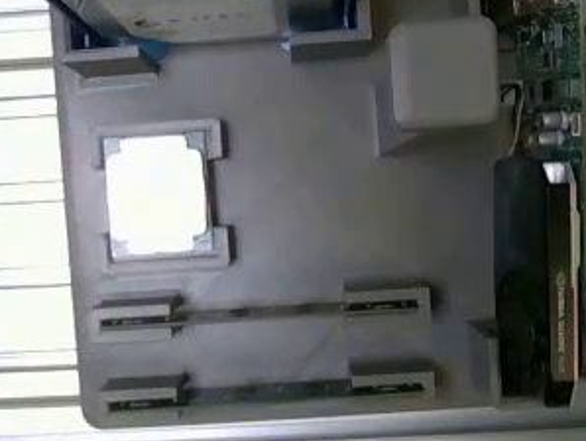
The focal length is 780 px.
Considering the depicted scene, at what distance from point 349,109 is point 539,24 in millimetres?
91

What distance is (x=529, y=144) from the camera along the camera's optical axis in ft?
0.968

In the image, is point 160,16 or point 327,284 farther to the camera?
point 327,284

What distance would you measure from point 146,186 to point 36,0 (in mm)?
105

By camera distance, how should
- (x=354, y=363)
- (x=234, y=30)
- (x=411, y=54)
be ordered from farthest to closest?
(x=354, y=363) > (x=234, y=30) > (x=411, y=54)

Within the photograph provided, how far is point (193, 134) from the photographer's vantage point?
339mm

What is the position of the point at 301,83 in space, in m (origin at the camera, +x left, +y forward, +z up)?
(-0.004, 0.347, 0.061)

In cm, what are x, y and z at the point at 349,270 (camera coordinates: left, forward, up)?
(-2.5, 34.9, -2.3)

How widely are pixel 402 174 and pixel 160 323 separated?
0.125 metres

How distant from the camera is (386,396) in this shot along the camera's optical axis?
0.328 m

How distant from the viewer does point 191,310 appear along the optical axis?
1.149 ft

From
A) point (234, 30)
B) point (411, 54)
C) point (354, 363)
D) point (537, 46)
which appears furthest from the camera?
point (354, 363)

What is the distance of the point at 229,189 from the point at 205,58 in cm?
6.0

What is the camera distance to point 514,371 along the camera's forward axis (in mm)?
309

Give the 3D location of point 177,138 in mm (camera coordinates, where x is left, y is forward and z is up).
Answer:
(50, 338, 35)

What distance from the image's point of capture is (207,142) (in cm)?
34.0

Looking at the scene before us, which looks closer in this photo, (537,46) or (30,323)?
(537,46)

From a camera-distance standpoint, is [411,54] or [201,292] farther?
[201,292]

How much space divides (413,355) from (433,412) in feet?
0.106

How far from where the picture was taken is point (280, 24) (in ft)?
1.043

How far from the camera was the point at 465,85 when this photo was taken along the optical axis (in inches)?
8.22

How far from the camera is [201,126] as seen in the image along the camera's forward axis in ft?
1.109

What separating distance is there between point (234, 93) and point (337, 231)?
7.7 centimetres
